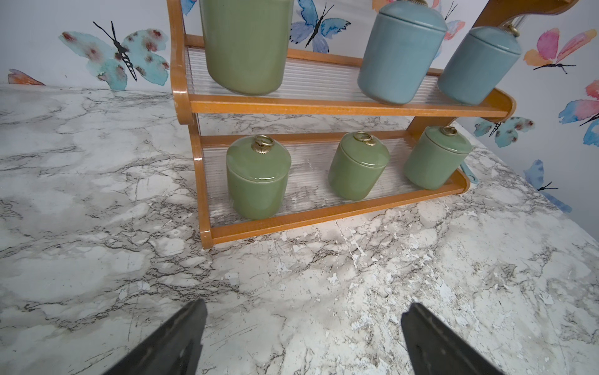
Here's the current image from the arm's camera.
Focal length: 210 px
1. Please report the distance between the lens and pixel (268,233). A rough figure will do.
approx. 0.27 m
2. What's the depth to pixel (516,85)? A rough figure will do.
approx. 0.61 m
3. How far is pixel (449,238) from pixel (151,294)? A rough figure will do.
approx. 0.43 m
